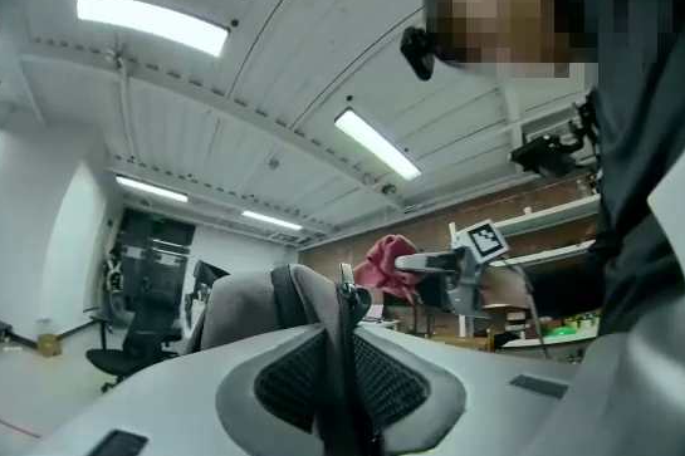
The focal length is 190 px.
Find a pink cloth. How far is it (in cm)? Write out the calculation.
Location: (377, 273)
Edges: (383, 290), (402, 236)
Apparent size = √((402 - 383)² + (290 - 236)²) = 57 px
Real size ≈ 11.0 cm
Distance = focal length · real size / apparent size = 190 · 11.0 / 57 = 36.7 cm
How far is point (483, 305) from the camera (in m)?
0.26
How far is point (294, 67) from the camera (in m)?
1.33
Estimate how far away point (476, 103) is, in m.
1.47
